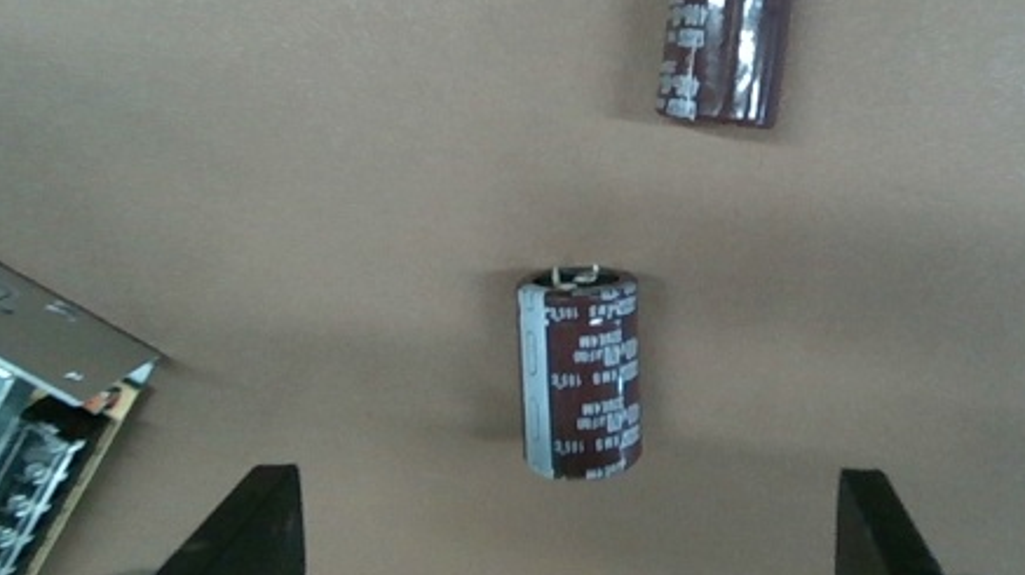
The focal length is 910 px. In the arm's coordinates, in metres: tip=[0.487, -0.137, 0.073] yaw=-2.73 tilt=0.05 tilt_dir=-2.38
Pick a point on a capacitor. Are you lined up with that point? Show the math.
Capacitor: pixel (580, 374)
Spot straight below the gripper: (572, 421)
Error right in the picture ~ 0.003 m
Error up in the picture ~ 0.012 m
Picture right, in the arm's axes = (cos(yaw), sin(yaw)) = (cos(-2.73), sin(-2.73)) = (-0.916, -0.400)
Picture up, in the arm's axes = (-sin(yaw), cos(yaw)) = (0.400, -0.916)
Move = error right * picture right + error up * picture up = 0.003 * (-0.916, -0.400) + 0.012 * (0.400, -0.916) = (0.002, -0.012) m
Goal = tip + move = (0.487, -0.137) + (0.002, -0.012) = (0.489, -0.149) m
Length of the move = sqrt(0.002**2 + (-0.012)**2) = 0.012 m
Lined up (within 0.02 m)? 0.012 < 0.02, so yes
